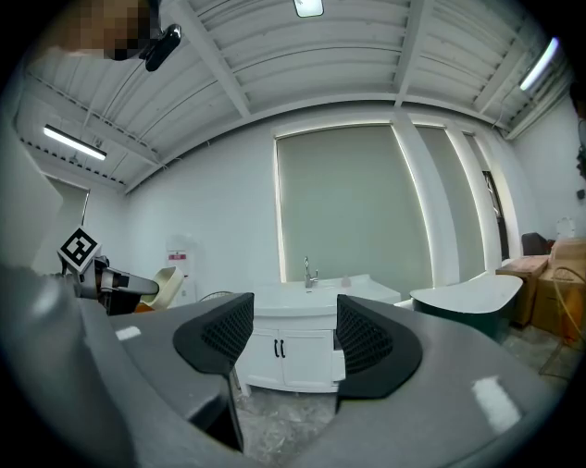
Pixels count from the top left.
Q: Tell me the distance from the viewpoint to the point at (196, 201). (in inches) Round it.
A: The point at (196, 201) sits about 62 in away.
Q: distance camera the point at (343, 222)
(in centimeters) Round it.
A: Estimated at 131 cm.
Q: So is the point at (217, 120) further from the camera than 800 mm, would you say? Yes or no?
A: yes
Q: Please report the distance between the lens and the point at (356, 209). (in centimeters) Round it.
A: Its depth is about 130 cm.
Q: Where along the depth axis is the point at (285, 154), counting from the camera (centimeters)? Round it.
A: Roughly 154 cm.
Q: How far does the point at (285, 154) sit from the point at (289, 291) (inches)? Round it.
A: About 59 in apart.
